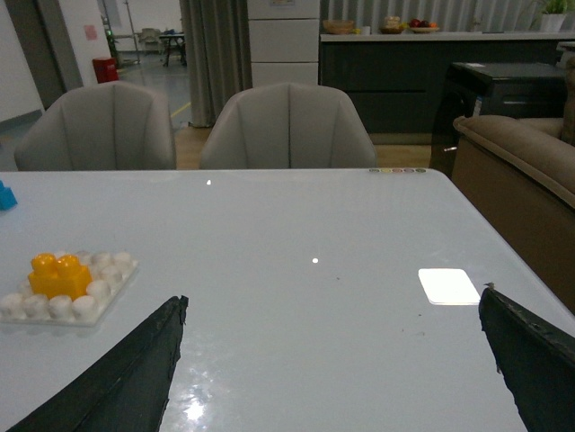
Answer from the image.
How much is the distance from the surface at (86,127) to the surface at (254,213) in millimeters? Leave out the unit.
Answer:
706
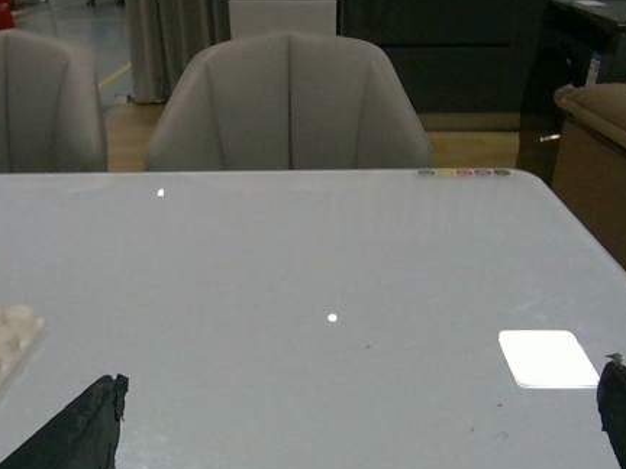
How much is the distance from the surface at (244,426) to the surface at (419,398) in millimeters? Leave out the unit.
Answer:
142
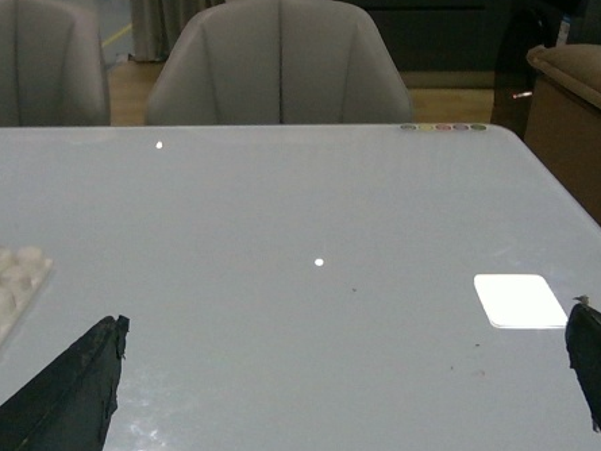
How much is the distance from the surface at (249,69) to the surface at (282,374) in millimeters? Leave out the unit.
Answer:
693
